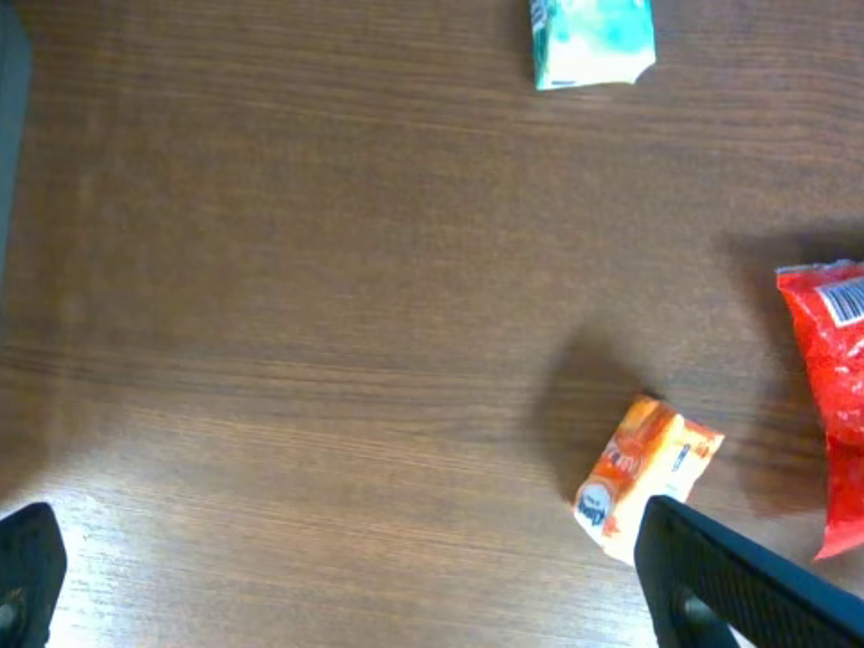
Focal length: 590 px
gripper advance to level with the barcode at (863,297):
179mm
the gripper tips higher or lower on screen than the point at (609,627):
higher
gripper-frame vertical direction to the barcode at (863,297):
down
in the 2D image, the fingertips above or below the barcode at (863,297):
below
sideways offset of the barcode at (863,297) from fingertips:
239mm to the right
